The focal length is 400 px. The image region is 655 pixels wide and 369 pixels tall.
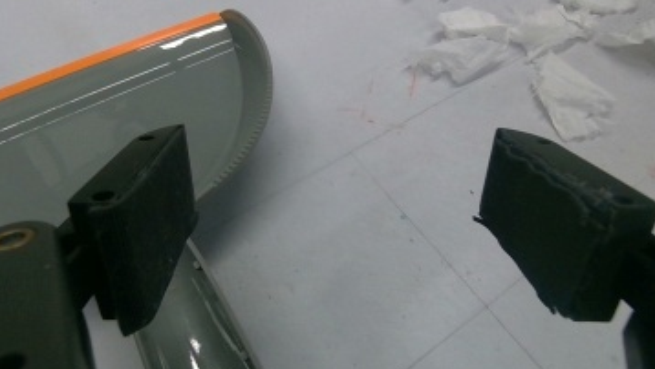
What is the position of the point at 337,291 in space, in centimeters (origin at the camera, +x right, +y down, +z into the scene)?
(0.4, 4.4, 16.3)

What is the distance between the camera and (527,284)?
6.52 inches

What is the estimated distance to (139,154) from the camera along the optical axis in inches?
3.47

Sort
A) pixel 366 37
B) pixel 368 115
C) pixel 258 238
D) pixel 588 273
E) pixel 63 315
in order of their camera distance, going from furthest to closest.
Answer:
pixel 366 37 > pixel 368 115 > pixel 258 238 > pixel 588 273 > pixel 63 315

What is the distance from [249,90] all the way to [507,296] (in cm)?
15.8

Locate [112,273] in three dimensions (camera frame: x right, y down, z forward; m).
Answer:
(-0.041, 0.017, 0.073)

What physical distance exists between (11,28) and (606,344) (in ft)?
1.178

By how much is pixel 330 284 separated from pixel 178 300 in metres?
0.065

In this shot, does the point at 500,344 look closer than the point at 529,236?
No

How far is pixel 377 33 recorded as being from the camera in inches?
9.77

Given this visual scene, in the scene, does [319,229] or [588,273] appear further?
[319,229]

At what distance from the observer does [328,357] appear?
0.149 metres

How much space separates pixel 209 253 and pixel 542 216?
0.130 m

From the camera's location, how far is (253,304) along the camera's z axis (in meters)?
0.159

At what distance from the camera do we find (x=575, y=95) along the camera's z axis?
0.716ft

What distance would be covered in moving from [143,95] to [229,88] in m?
0.047

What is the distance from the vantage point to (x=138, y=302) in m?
0.077

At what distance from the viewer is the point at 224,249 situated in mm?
171

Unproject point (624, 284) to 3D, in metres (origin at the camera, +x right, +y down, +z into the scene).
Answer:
(0.055, 0.018, 0.074)

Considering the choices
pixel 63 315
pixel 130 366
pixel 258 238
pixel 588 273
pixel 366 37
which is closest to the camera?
pixel 63 315

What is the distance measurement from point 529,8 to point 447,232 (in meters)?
0.178

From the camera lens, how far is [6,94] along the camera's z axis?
21.2 cm

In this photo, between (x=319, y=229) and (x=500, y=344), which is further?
(x=319, y=229)
